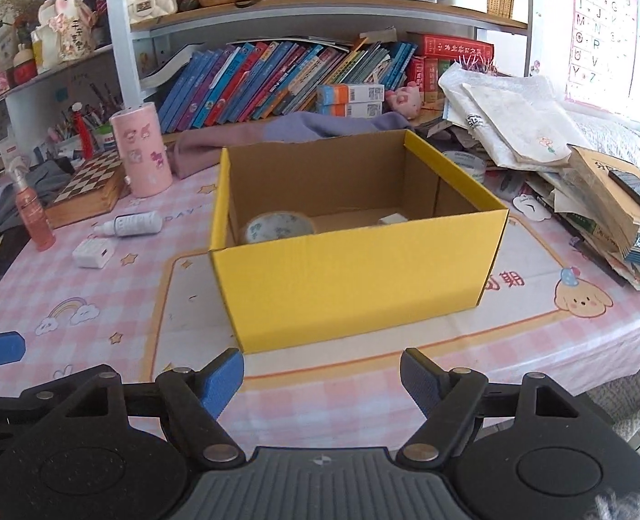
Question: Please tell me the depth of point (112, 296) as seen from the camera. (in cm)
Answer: Depth: 36.1 cm.

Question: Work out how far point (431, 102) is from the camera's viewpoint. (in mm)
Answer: Point (431, 102) sits about 745 mm away.

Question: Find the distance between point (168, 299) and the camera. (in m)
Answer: The depth is 0.355 m.

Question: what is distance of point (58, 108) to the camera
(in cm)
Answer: 77.7 cm or so.

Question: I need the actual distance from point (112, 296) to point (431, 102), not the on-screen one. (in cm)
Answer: roughly 78.4 cm

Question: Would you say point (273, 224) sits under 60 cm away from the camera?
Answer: yes

